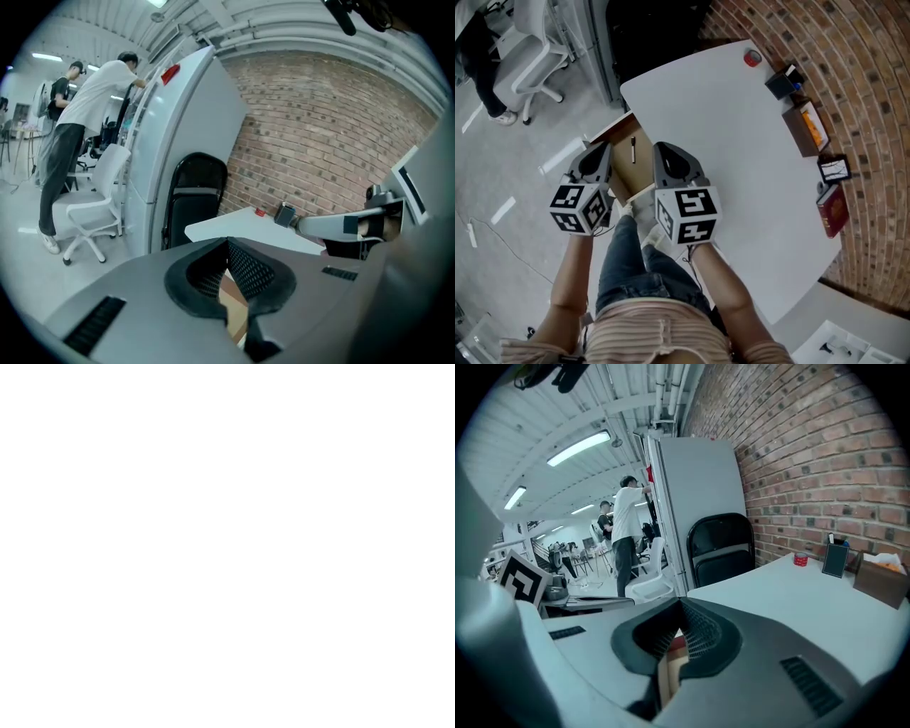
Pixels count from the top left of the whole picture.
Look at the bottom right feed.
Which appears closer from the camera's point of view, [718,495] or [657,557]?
[718,495]

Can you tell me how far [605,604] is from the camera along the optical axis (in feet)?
0.390

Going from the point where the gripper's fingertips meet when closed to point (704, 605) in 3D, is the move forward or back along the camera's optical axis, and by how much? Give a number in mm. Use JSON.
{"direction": "back", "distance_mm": 22}

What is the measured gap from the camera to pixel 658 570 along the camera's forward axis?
0.976m

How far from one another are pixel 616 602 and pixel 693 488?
60.3 cm

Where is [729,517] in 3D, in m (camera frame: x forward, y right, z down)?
(0.581, 0.265, -0.149)

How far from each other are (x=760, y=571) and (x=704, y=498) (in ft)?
1.542

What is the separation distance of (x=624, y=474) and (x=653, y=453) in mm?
3229

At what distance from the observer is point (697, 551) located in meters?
0.579

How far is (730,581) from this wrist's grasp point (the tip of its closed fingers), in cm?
34.6

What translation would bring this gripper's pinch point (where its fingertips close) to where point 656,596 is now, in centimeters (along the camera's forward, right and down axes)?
(84.5, -23.8, 44.7)

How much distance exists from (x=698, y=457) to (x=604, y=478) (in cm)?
354.7

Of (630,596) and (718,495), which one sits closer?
(718,495)

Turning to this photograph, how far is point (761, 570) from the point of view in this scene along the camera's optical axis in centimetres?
38.9

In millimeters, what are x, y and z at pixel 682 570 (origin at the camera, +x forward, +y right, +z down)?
(635, -2, 158)

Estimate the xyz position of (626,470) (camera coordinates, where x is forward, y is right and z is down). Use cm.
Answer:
(260.8, -162.9, -213.3)

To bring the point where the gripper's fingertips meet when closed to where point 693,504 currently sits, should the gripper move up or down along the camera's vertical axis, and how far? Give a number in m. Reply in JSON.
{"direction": "up", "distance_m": 0.269}

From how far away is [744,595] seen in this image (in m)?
0.298

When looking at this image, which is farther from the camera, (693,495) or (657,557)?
(657,557)

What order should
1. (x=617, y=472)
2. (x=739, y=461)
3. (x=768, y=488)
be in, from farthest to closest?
(x=617, y=472) > (x=739, y=461) > (x=768, y=488)

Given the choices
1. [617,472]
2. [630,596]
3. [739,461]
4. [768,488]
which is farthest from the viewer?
[617,472]

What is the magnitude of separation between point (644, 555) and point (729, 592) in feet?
10.591

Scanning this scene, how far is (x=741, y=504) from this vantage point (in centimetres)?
63.4

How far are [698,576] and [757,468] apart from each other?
2.500ft

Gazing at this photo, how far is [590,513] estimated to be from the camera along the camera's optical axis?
11.081 ft

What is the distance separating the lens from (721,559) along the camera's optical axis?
2.038 ft

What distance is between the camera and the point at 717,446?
53.7cm
